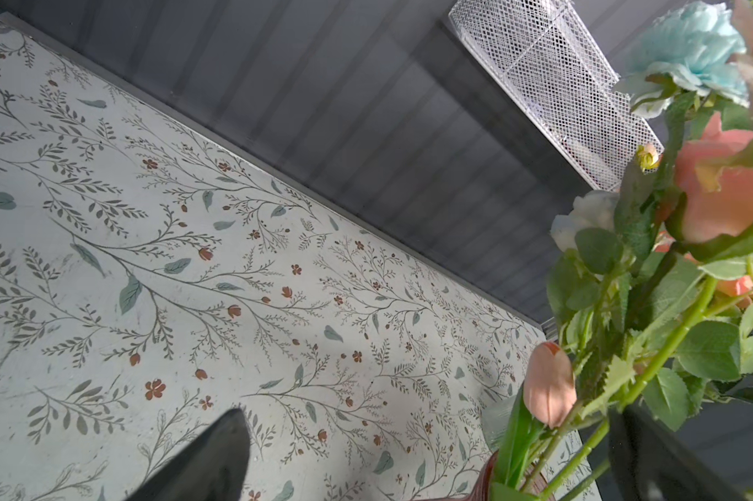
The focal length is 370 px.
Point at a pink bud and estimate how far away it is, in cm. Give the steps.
Position in the image: (549, 395)
Endpoints: (523, 384), (574, 384)
Apparent span = 574 - 523 = 51 px
True span ≈ 3.0 cm
Distance from the camera = focal length · true span / apparent span = 370 · 3.0 / 51 = 21.8 cm
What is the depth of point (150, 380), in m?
0.333
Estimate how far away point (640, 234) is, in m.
0.210
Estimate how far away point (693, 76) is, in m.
0.190
